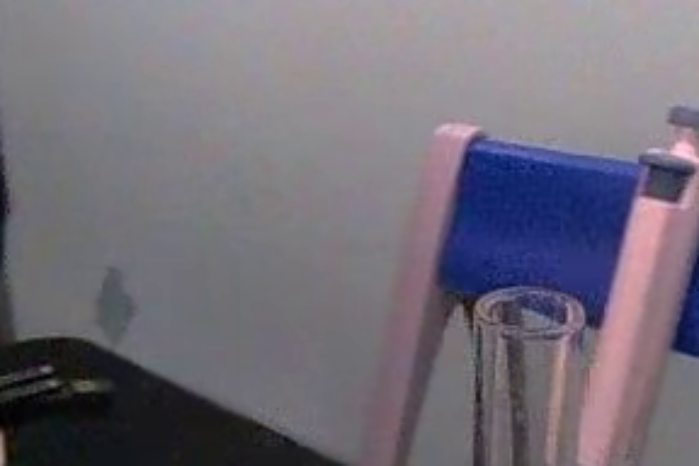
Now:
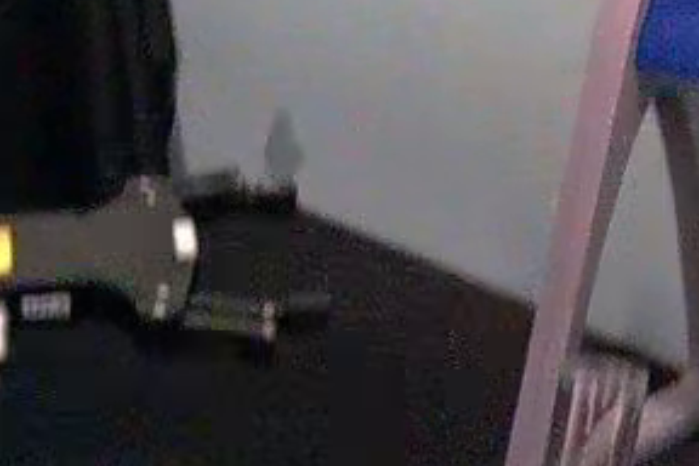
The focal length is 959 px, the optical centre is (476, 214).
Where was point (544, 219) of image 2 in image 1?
[370, 388]
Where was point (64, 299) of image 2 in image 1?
out of view
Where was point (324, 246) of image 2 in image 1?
[150, 407]
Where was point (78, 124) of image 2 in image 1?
out of view
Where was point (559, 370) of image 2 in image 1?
out of view
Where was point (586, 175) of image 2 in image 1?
[393, 379]
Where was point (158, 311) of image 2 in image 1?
out of view
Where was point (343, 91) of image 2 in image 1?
[176, 249]
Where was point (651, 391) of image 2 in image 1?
out of view
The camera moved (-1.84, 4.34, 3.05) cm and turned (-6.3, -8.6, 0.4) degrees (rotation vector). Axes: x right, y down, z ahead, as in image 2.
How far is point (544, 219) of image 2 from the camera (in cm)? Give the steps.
Same point in image 1: (370, 388)
Lens distortion: small
Without the rotation = (370, 388) rotated by (6.3, 8.6, -0.4) degrees = (516, 280)
Shift in y = 280 − 219 = 61 px
Pixels from centre = 280 − 214 = 66 px
Depth = (focal length × move down − pixels from centre × move ahead) ÷ shift = (959 × 4.34 − 66 × 3.05) ÷ 61 = (4162.06 − 201.3) ÷ 61 = 3960.76 ÷ 61 = 64.9 cm
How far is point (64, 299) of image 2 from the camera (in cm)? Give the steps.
Same point in image 1: out of view, so can't triangulate
Estimated depth ≈ 37.8 cm
